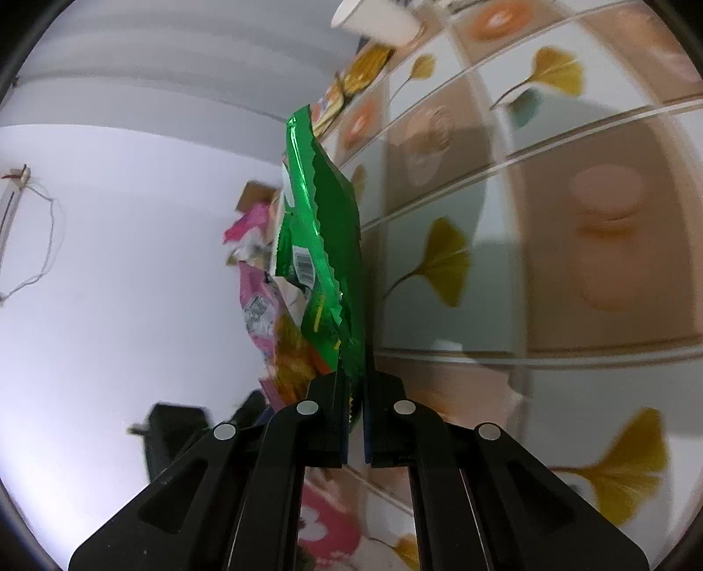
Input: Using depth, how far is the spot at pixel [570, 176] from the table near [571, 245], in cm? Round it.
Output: 3
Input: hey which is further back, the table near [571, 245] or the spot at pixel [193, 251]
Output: spot at pixel [193, 251]
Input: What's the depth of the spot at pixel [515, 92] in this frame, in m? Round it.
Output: 0.10
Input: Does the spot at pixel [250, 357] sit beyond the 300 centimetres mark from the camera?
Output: No.
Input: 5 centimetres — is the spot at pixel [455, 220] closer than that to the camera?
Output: No.
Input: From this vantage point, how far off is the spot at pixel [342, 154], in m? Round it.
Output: 0.28
